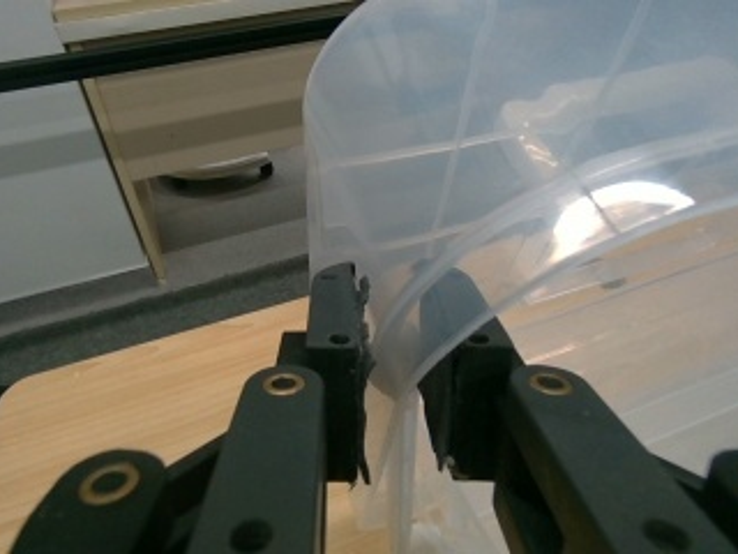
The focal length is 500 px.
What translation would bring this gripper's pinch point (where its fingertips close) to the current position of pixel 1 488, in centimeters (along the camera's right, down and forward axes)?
(-26.1, 14.1, 22.0)

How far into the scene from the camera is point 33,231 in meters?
1.222

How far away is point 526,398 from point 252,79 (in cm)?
136.6

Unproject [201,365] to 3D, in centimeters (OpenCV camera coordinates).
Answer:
(-14.3, 7.6, 41.9)

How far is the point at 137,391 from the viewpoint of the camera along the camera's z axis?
1.309 feet

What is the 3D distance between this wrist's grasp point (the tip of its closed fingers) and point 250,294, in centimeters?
135.9

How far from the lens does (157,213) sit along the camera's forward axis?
1.767 meters

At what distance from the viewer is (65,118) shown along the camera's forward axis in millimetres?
1112

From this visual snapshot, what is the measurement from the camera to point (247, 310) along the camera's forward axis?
1376 millimetres

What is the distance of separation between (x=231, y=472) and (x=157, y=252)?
1525mm

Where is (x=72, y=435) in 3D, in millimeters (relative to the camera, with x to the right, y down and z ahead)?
(-226, 121, 366)

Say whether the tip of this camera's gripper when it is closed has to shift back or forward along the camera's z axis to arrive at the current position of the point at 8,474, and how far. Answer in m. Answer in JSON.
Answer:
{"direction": "forward", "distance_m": 0.228}

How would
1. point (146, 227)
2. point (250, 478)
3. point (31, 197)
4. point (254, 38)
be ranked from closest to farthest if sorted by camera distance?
point (250, 478), point (254, 38), point (31, 197), point (146, 227)

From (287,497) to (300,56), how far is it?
1.406m

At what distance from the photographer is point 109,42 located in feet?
3.525

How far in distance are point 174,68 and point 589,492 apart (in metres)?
1.347

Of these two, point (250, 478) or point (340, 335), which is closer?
point (250, 478)

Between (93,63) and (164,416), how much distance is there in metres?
0.707

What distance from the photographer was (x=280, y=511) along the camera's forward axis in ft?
0.162

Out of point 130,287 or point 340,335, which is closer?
point 340,335

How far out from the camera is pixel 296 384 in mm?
72

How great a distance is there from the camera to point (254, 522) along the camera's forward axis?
48mm

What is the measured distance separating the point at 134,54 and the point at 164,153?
1.575 feet

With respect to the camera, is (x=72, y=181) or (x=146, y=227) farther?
(x=146, y=227)

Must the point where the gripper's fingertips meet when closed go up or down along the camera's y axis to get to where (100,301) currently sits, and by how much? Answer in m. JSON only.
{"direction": "down", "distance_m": 0.063}

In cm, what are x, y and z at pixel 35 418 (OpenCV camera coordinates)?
(-26.4, 11.3, 37.8)

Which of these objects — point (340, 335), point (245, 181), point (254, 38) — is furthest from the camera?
point (245, 181)
